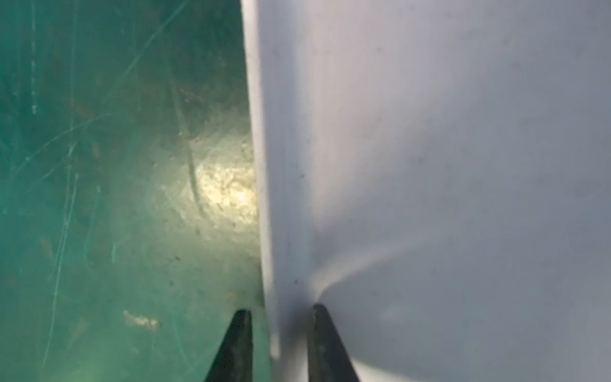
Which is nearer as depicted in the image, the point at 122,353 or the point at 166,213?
the point at 166,213

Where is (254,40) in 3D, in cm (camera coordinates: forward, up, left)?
(7.4, 3.2, 1.2)

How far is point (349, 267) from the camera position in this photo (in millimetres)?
93

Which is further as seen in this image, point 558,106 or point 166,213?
point 166,213

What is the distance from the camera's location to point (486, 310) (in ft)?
0.29

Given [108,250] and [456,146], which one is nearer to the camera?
[456,146]

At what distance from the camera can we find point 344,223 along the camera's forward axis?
89mm

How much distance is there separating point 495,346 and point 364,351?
31 mm

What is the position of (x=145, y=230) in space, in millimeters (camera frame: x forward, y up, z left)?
(107, -11, 50)

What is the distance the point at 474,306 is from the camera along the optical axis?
3.53 inches

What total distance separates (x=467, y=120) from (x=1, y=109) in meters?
0.14

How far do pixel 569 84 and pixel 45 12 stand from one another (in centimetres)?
12.5

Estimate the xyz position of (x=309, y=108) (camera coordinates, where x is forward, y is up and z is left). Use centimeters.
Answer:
(7.8, 1.8, -0.1)

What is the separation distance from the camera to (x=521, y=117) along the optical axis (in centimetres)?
7.0

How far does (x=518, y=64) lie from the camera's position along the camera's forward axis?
0.217 feet

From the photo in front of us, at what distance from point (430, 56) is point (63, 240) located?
0.13 meters

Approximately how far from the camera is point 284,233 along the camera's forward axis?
93 mm

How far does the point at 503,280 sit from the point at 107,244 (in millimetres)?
111

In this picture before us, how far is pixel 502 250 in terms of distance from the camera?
8.2 cm

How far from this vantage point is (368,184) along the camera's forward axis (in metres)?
0.08

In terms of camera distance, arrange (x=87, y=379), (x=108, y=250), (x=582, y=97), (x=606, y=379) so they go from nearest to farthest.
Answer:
(x=582, y=97)
(x=606, y=379)
(x=108, y=250)
(x=87, y=379)

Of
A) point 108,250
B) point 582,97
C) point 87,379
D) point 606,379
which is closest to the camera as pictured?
point 582,97

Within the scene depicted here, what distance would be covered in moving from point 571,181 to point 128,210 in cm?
11.1
